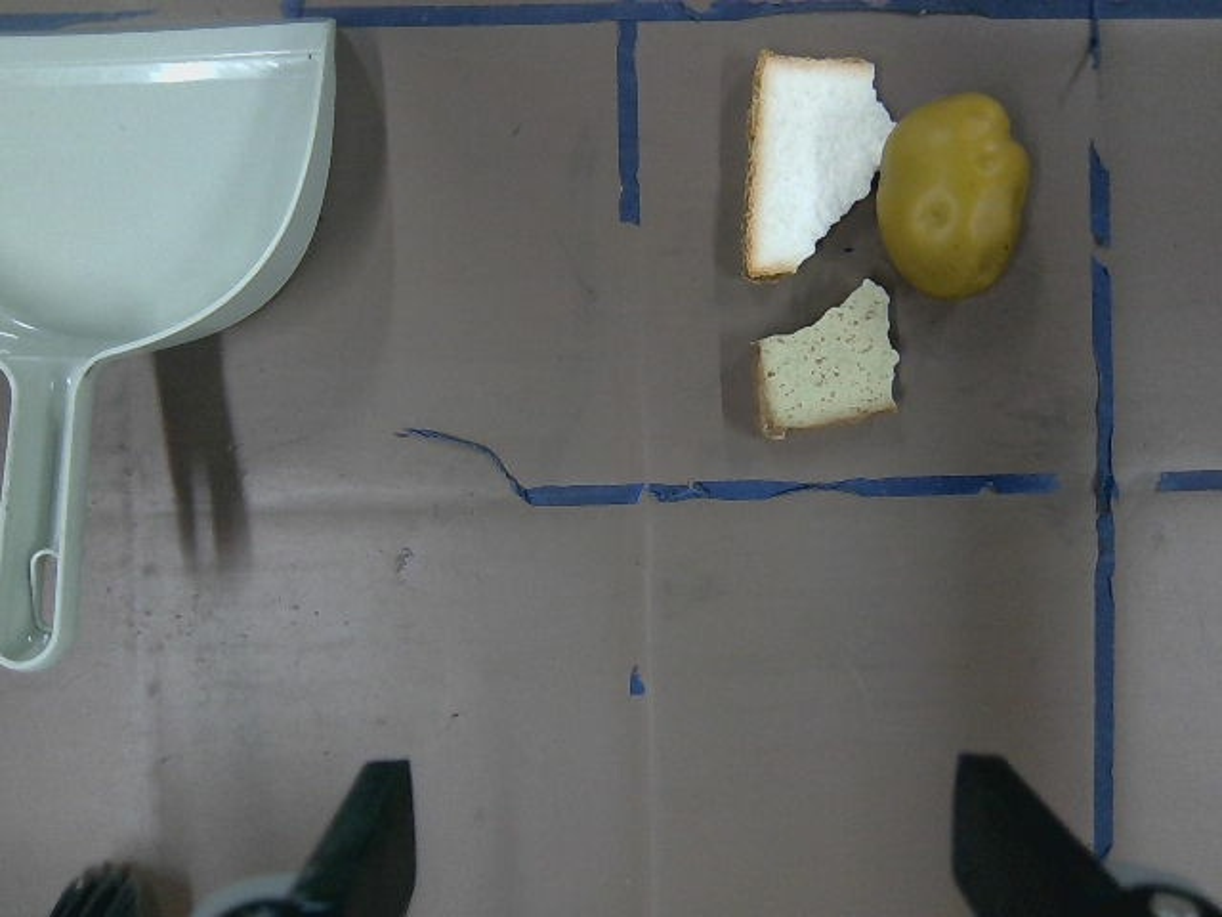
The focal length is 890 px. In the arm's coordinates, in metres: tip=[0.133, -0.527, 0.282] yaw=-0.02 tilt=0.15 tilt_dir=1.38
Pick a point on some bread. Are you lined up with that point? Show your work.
Bread: at (821, 125)
Where the gripper would land: (627, 594)
Gap right in the picture ≈ 0.096 m
Gap up in the picture ≈ 0.225 m
Picture right, in the arm's axes = (cos(yaw), sin(yaw)) = (cos(-0.02), sin(-0.02)) = (1.000, -0.020)
Picture up, in the arm's axes = (-sin(yaw), cos(yaw)) = (0.020, 1.000)
Move = gap right × picture right + gap up × picture up = 0.096 × (1.000, -0.020) + 0.225 × (0.020, 1.000) = (0.101, 0.223) m
Goal = tip + move = (0.133, -0.527) + (0.101, 0.223) = (0.234, -0.304) m
Length of the move = √(0.101² + 0.223²) = 0.245 m
Lined up (within 0.02 m)? 0.245 ≥ 0.02, so no
